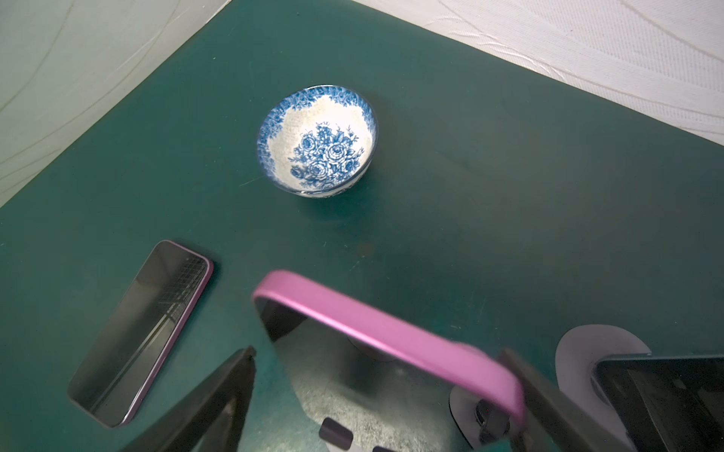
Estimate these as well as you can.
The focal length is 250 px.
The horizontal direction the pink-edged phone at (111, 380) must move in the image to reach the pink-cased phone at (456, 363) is right.
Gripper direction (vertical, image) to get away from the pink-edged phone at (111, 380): up.
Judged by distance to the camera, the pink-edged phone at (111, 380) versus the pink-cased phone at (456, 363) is farther.
